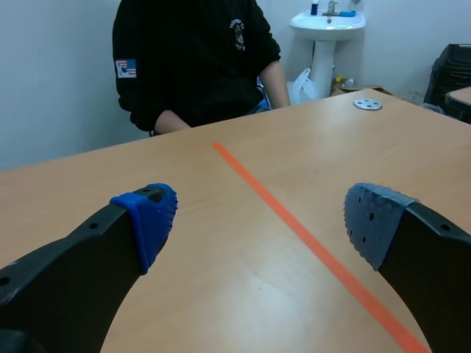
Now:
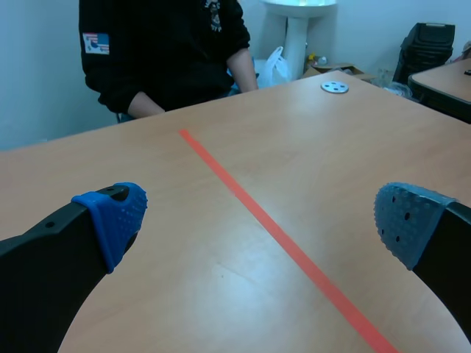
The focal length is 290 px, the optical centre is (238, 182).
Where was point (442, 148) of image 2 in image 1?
out of view
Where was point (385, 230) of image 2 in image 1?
on the gripper
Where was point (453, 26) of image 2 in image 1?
out of view
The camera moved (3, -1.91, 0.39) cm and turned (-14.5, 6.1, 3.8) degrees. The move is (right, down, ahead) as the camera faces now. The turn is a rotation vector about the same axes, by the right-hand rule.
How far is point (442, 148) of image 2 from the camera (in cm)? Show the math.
Same point in image 1: out of view, so can't triangulate
Estimated depth: about 59.7 cm
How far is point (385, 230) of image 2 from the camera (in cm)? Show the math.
Same point in image 1: it moves with the camera, so can't triangulate
Estimated depth: about 10.3 cm
